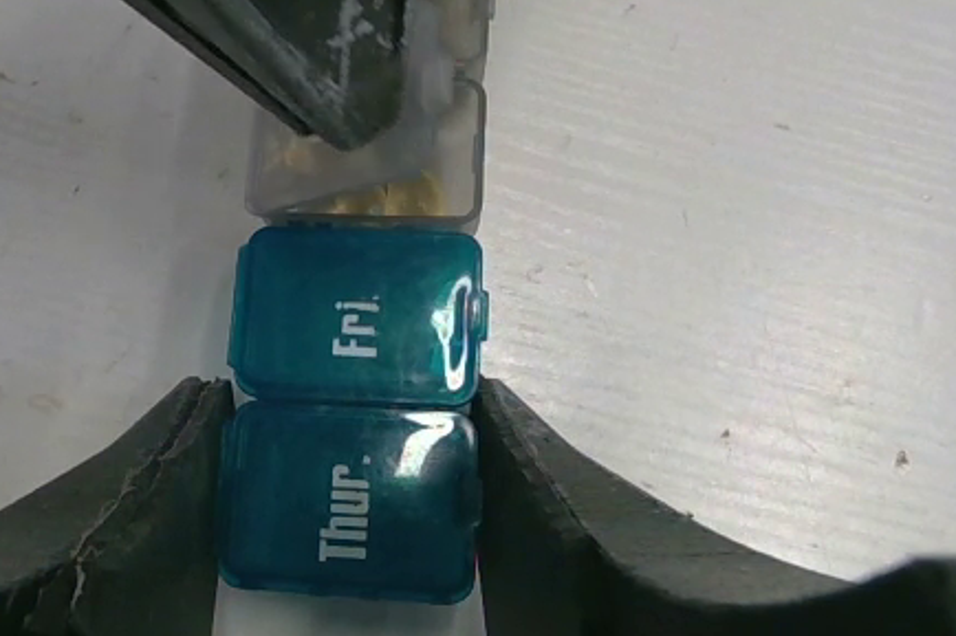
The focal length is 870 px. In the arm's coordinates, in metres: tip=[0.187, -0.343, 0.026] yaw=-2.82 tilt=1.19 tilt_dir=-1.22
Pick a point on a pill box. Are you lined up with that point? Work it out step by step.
Pill box: pixel (342, 502)
Going straight down, the gripper lands at: (351, 401)
Error right in the picture ≈ 0.000 m
Error up in the picture ≈ -0.018 m
Picture right, in the arm's axes = (cos(yaw), sin(yaw)) = (cos(-2.82), sin(-2.82)) = (-0.949, -0.316)
Picture up, in the arm's axes = (-sin(yaw), cos(yaw)) = (0.316, -0.949)
Move = error right × picture right + error up × picture up = 0.000 × (-0.949, -0.316) + (-0.018) × (0.316, -0.949) = (-0.006, 0.017) m
New position = tip + move = (0.187, -0.343) + (-0.006, 0.017) = (0.181, -0.326) m
Distance to move = √((-0.006)² + 0.017²) = 0.018 m
Lined up (within 0.02 m)? 0.018 < 0.02, so yes
